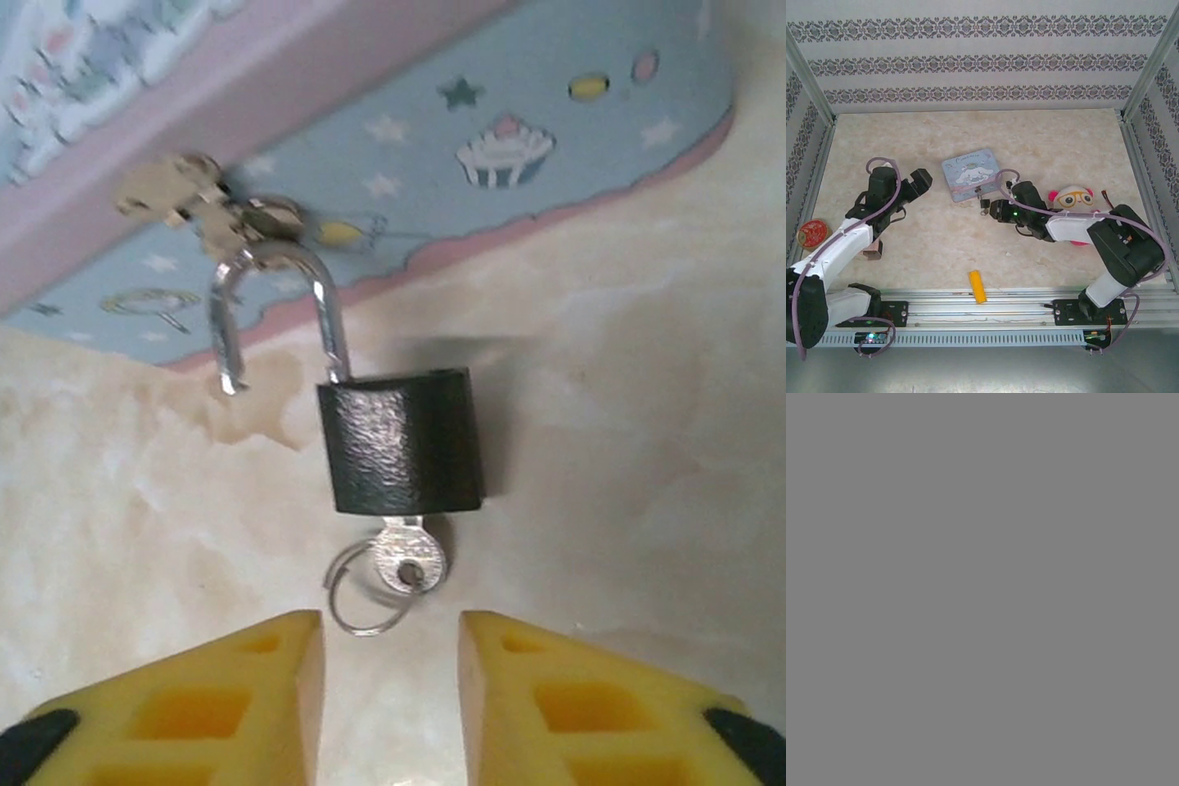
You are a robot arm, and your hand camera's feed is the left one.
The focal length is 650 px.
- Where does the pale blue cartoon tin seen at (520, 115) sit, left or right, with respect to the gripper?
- Right.
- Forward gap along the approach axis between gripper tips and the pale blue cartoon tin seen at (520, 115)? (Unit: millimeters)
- 45 mm more.
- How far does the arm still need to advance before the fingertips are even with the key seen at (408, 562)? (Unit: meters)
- 0.042 m or so.
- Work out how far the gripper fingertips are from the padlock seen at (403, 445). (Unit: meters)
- It measures 0.043 m.
